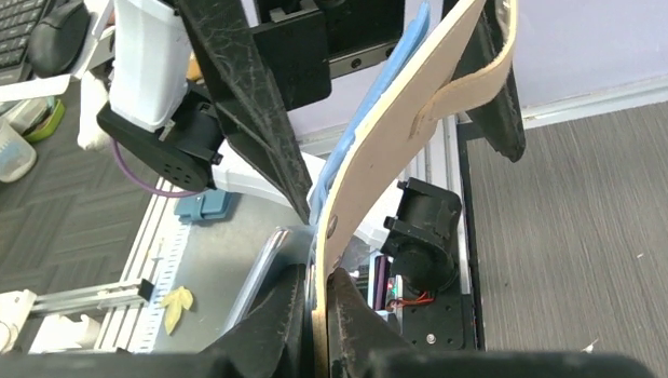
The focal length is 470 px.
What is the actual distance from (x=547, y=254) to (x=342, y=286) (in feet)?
1.599

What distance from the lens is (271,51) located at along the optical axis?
0.214 meters

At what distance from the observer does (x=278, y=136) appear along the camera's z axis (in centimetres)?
18.2

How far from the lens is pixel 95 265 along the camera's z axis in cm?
221.4

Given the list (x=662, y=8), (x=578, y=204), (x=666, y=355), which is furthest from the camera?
(x=662, y=8)

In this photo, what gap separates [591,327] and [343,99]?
0.492 m

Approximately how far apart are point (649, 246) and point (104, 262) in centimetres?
224.6

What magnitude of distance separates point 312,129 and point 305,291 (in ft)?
2.428

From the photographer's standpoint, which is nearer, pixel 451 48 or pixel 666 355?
pixel 451 48

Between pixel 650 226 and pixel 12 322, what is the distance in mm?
959

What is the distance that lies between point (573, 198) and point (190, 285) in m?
0.559

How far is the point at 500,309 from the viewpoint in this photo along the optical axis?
0.518 m

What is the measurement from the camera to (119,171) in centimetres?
267.6

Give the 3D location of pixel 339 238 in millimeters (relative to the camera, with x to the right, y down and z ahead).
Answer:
(1, 12, 117)

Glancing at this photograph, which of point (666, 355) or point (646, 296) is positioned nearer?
point (666, 355)

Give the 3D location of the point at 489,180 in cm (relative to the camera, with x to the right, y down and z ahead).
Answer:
(20.9, -1.0, 63.4)

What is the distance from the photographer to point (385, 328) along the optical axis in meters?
0.091

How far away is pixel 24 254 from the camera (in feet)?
8.316

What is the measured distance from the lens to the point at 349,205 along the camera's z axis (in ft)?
0.390

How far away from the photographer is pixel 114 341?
714mm

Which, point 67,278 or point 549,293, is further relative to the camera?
point 67,278

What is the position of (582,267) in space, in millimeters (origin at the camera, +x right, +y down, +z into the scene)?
(274, 86, 513)

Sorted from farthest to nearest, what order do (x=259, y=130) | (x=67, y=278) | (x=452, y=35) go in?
(x=67, y=278)
(x=259, y=130)
(x=452, y=35)
